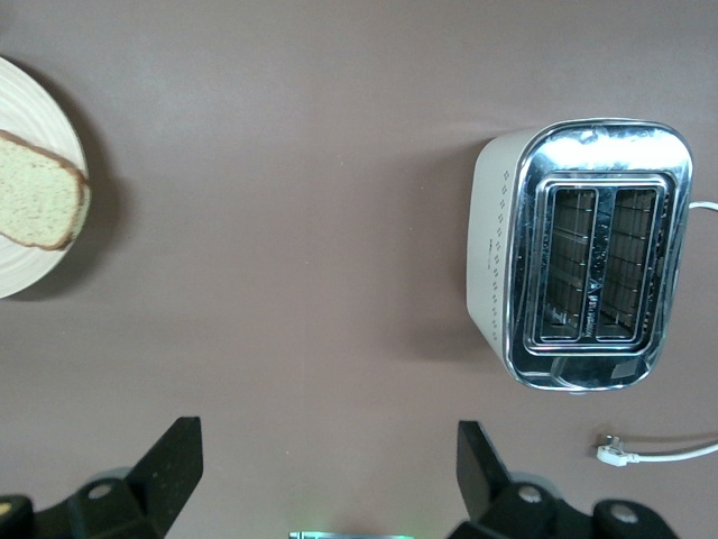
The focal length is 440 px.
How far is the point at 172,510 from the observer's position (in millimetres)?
127

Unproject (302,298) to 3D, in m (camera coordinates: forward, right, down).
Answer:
(0.580, -0.079, 0.036)

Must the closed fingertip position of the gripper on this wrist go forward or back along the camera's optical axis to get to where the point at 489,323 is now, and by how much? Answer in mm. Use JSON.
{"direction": "forward", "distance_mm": 290}

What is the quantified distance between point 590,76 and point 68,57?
62.8 centimetres

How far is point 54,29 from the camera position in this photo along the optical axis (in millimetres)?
510

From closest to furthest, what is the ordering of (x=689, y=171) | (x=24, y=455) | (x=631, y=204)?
(x=689, y=171)
(x=631, y=204)
(x=24, y=455)

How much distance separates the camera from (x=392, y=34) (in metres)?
0.51

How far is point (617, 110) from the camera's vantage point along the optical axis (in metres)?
0.53

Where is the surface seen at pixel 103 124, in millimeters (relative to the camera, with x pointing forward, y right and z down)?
(533, -320, -182)

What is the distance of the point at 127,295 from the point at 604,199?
0.57 meters

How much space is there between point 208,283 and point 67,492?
1.318 ft

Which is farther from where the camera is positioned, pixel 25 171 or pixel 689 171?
pixel 25 171

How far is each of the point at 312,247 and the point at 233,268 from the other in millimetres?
108

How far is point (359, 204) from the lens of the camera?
1.813ft

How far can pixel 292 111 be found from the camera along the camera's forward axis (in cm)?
52.7

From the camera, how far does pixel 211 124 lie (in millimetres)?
531

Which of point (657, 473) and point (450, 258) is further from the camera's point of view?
point (657, 473)

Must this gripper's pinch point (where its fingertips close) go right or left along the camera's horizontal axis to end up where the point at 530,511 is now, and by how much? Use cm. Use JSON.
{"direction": "right", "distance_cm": 4.9}

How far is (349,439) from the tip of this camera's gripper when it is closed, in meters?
0.50

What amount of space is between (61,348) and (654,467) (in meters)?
0.87

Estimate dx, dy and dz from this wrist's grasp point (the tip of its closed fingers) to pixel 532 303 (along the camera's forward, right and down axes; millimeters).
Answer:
(233, 167, -30)

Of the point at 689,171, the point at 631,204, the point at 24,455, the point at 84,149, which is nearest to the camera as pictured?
the point at 689,171

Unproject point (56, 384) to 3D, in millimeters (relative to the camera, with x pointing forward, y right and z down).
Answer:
(608, -432, 160)

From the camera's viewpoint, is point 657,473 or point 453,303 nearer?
point 453,303

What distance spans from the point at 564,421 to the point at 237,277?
504mm

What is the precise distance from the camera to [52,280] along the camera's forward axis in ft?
1.89

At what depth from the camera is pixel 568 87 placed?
522mm
